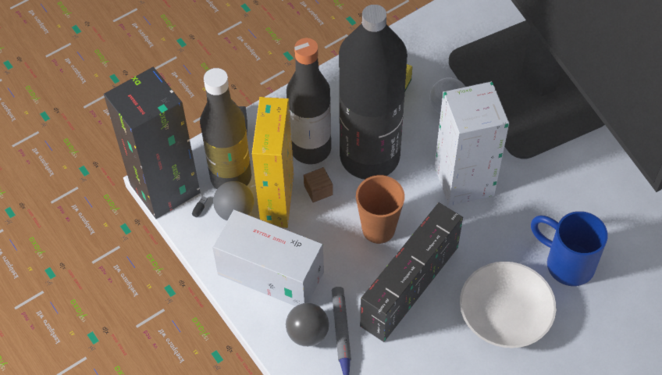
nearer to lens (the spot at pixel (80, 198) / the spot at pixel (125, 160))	spot at pixel (125, 160)
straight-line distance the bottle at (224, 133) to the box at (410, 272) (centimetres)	31
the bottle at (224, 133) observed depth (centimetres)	155
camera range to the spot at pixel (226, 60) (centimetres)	271
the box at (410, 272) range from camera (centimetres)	150
